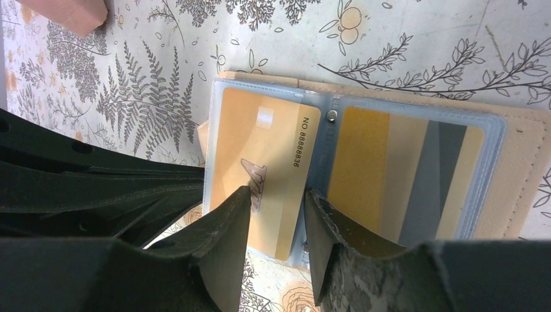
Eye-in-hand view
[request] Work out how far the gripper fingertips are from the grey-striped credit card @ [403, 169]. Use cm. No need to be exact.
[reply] about 6 cm
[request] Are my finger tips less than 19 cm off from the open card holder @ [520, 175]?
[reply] yes
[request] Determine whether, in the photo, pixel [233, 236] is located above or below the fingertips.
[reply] below
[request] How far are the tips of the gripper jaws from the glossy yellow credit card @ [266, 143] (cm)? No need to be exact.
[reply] about 3 cm
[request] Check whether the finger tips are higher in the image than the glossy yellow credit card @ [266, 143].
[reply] no
